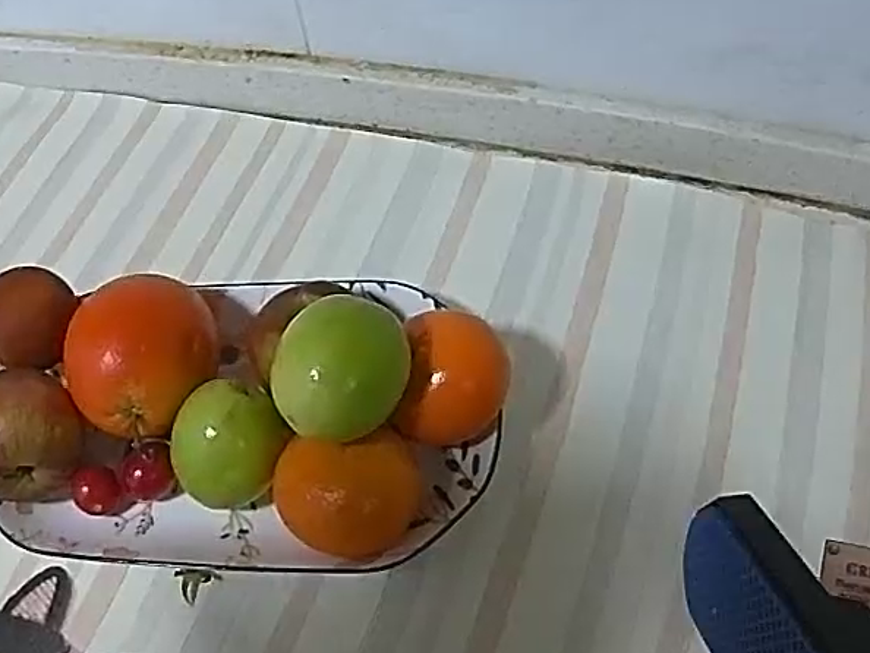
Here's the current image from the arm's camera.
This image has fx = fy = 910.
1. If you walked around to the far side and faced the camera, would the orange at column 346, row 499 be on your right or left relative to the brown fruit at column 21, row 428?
left
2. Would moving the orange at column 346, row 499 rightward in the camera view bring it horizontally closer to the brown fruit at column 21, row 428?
no
